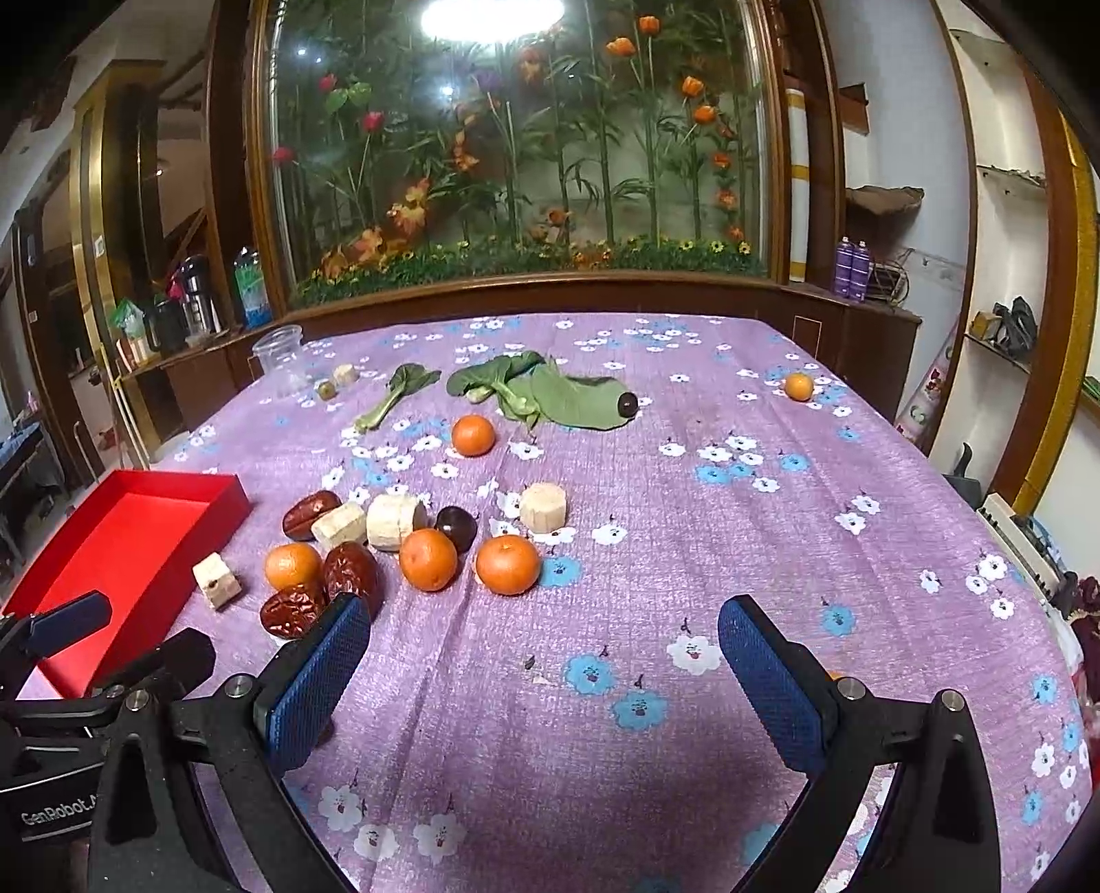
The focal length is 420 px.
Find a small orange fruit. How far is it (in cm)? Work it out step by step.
Position in the image: (471, 435)
Edge pixels: (452, 436), (496, 436)
Span in the image = 496 - 452 = 44 px
Physical span ≈ 3.5 cm
Distance = focal length · physical span / span in the image = 420 · 3.5 / 44 = 33.4 cm
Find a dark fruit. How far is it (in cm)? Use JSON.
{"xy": [456, 522], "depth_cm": 24.2}
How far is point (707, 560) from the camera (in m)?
0.226
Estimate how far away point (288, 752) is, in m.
0.055
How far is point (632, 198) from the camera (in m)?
1.152
